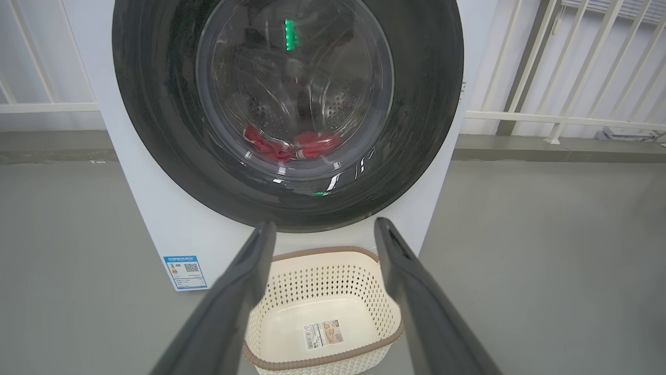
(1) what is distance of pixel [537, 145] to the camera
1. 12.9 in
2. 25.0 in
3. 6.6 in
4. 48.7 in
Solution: 4. 48.7 in
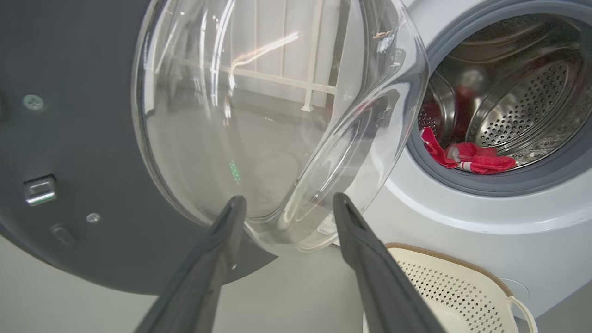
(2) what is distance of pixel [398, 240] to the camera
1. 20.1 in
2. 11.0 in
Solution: 1. 20.1 in
